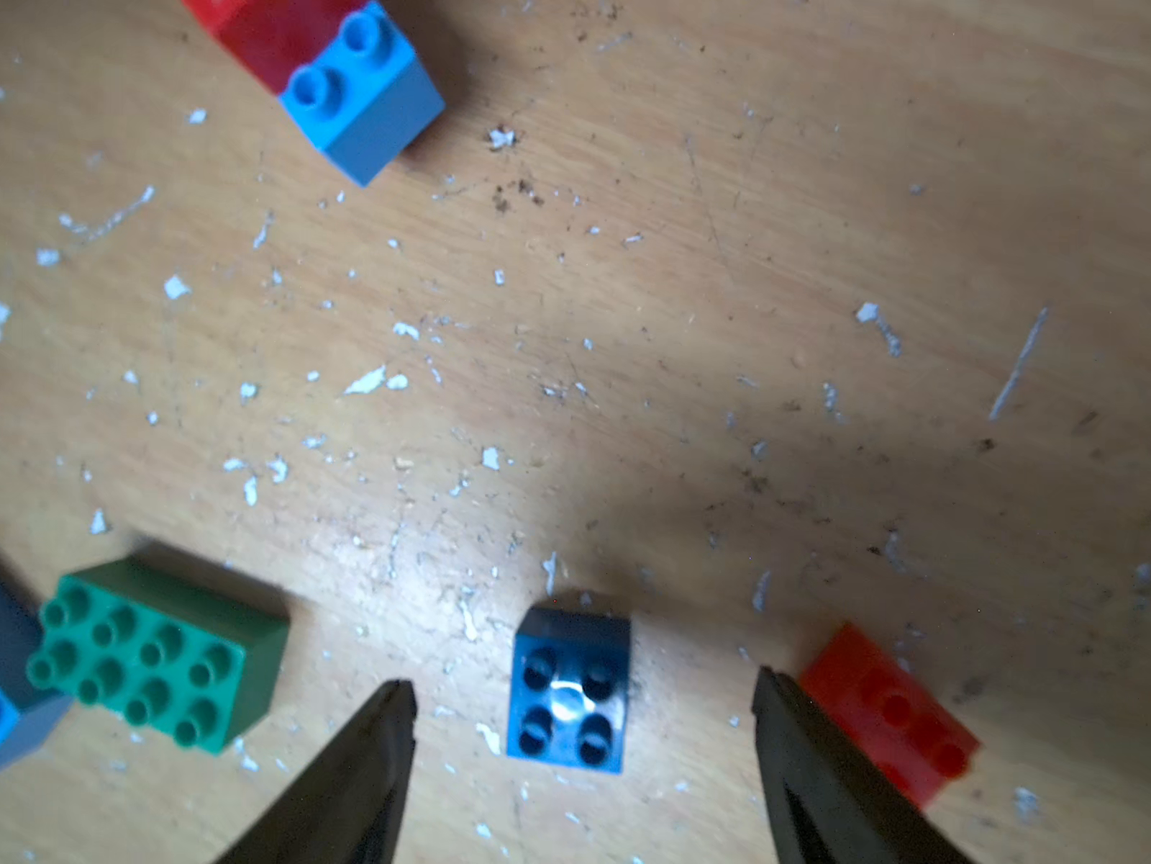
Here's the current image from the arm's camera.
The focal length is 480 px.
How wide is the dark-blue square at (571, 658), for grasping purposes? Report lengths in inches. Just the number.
1.2
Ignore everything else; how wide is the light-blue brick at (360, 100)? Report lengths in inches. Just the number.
1.2
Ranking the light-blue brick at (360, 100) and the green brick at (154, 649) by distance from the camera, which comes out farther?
green brick
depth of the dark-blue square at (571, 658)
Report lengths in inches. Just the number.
5.0
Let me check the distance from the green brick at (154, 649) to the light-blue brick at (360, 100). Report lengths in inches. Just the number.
6.0
